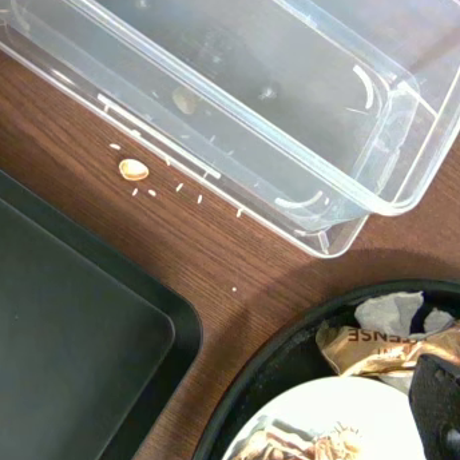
Prompt: Move the jaws to point at the plate at (x=332, y=401): how far each way in metres?
Response: 0.084m right / 0.157m down

Prompt: Is the shallow black tray at (x=288, y=364) within a radius of 0.3m around the gripper fingertips?
Response: yes

Prompt: Tell me the distance from the viewpoint to the plate at (x=332, y=401). Measure in metres.
Response: approximately 0.286m

